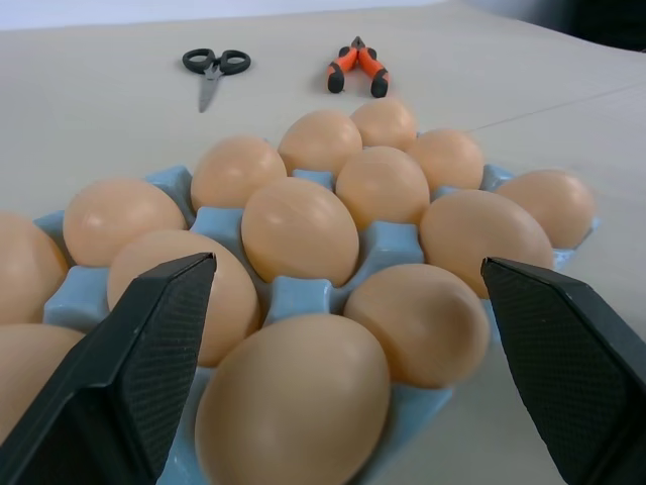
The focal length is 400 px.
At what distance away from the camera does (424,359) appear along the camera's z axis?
0.348 feet

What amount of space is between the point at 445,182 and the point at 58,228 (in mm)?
168

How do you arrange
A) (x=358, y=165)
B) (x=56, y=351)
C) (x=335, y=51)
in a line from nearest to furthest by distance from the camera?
(x=56, y=351), (x=358, y=165), (x=335, y=51)

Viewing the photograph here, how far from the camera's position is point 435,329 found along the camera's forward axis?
10.6cm

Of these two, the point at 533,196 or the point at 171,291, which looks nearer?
the point at 171,291

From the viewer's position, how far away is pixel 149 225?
0.146m

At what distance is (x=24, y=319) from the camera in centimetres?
12.4

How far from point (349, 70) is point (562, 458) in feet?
1.261

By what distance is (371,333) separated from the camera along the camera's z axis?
0.363ft

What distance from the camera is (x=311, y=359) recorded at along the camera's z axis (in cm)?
9.3

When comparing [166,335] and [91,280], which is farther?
[91,280]

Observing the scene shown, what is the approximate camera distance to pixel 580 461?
0.066 meters

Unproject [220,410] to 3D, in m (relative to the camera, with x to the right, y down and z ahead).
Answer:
(-0.023, 0.038, 0.090)

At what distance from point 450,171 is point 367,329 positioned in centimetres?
10.9

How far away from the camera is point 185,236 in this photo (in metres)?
0.126

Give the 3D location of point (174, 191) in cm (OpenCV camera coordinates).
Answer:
(-6.4, -2.3, 17.3)

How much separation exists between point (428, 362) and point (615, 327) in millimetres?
50

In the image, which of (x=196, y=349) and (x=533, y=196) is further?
(x=533, y=196)

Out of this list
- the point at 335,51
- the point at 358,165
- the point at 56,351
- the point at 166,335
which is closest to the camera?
the point at 166,335

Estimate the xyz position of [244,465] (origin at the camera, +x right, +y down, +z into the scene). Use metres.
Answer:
(-0.016, 0.047, 0.083)

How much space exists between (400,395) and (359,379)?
21mm

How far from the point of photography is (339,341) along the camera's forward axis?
10.0cm

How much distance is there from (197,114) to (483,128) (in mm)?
234
